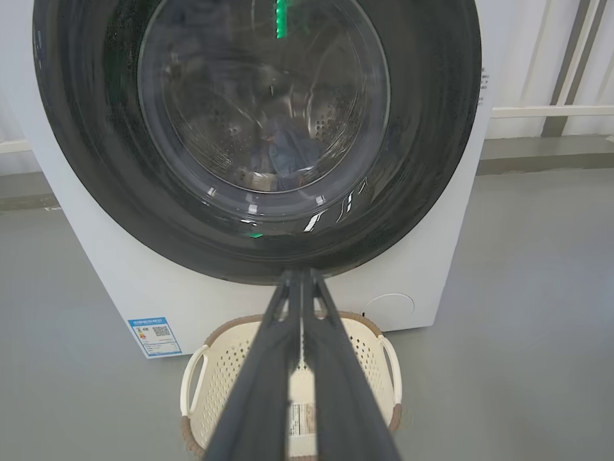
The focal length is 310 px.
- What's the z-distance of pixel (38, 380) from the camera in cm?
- About 59.6 centimeters from the camera.
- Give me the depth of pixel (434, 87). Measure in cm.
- Maybe 33.2 centimeters.
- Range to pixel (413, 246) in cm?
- It's 50.2 centimeters away.
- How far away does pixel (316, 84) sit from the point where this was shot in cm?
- I'd estimate 37.3 centimeters.
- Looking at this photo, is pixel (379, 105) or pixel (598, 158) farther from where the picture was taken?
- That would be pixel (598, 158).
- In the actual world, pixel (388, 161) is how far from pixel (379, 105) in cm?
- Estimated: 6.7 centimeters.
